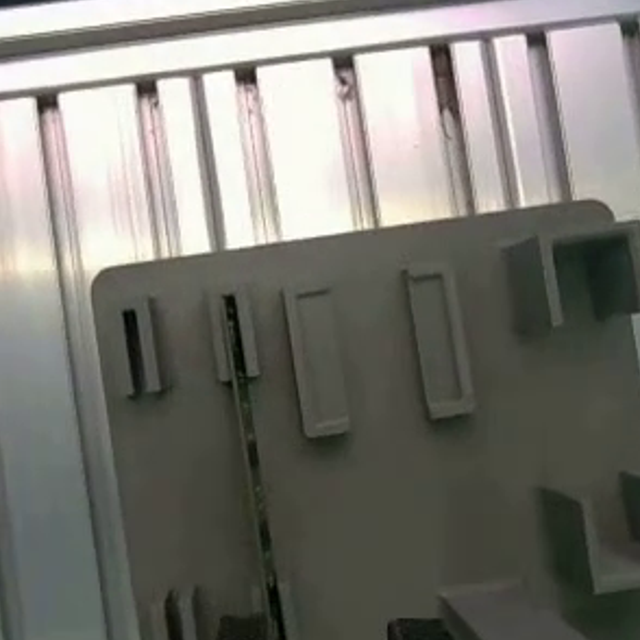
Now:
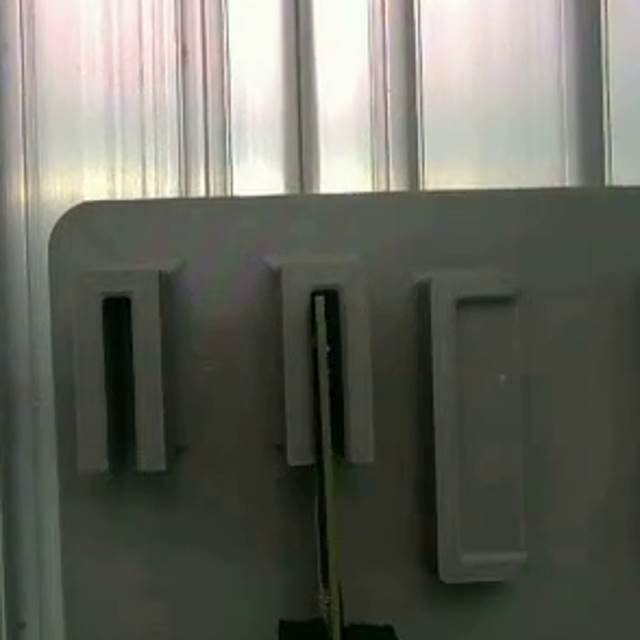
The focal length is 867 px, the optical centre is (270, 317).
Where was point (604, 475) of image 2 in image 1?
[391, 377]
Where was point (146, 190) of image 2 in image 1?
[138, 258]
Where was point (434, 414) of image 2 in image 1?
[293, 353]
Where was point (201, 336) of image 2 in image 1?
[173, 328]
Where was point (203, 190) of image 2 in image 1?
[167, 254]
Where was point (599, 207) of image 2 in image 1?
[368, 240]
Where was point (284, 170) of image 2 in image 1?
[208, 240]
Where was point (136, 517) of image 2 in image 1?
[149, 426]
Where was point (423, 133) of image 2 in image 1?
[278, 211]
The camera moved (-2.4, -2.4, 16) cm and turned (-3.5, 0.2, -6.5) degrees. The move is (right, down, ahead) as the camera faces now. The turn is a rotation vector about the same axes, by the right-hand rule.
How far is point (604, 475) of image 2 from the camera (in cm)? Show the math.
In image 1: (391, 377)
Lens distortion: small
Without the rotation = (391, 377) rotated by (3.5, -0.2, 6.5) degrees = (383, 337)
Shift in x = 383 - 604 = -221 px
Pixels from centre = 383 - 270 = 113 px
Depth = (focal length · move right - pixels from centre · move ahead) / shift = (867 · (-2.4) - 113 · 16) / (-221) = (-2080.8 - 1808) / (-221) = -3888.8 / (-221) = 17.6 cm
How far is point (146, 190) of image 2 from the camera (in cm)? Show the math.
In image 1: (138, 258)
Lens distortion: small
Without the rotation = (138, 258) rotated by (3.5, -0.2, 6.5) degrees = (145, 190)
Shift in x = 145 - 146 = -1 px, too small to triangulate
Depth by eye ≈ 17.7 cm
